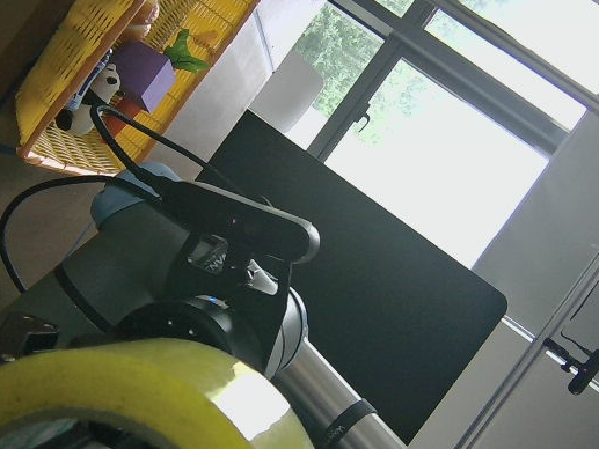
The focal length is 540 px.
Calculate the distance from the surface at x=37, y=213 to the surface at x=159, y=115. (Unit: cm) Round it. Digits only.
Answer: 23
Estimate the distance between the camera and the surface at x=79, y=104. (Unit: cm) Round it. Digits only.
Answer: 57
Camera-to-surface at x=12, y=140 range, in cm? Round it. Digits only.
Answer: 61
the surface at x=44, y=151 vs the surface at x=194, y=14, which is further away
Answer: surface at x=194, y=14
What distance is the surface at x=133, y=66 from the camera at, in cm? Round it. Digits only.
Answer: 64
